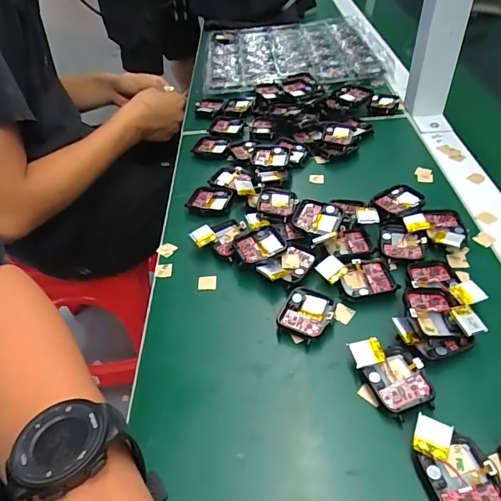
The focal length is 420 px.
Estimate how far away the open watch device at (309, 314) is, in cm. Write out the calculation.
Endpoints: (283, 304), (330, 323)
Real size: about 3.9 cm
Size in pixels = sqrt((330 - 283)^2 + (323 - 304)^2) = 51 px
Distance = focal length * real size / size in pixels = 420 * 3.9 / 51 = 32.1 cm
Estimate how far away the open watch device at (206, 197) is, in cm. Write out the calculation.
Endpoints: (190, 197), (229, 201)
Real size: about 4.2 cm
Size in pixels = sqrt((229 - 190)^2 + (201 - 197)^2) = 39 px
Distance = focal length * real size / size in pixels = 420 * 4.2 / 39 = 45.2 cm
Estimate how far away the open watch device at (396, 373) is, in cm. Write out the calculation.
Endpoints: (372, 337), (401, 419)
Real size: about 5.9 cm
Size in pixels = sqrt((401 - 372)^2 + (419 - 337)^2) = 87 px
Distance = focal length * real size / size in pixels = 420 * 5.9 / 87 = 28.5 cm
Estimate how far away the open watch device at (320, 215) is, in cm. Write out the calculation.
Endpoints: (291, 217), (343, 217)
Real size: about 4.7 cm
Size in pixels = 343 - 291 = 52 px
Distance = focal length * real size / size in pixels = 420 * 4.7 / 52 = 38.0 cm
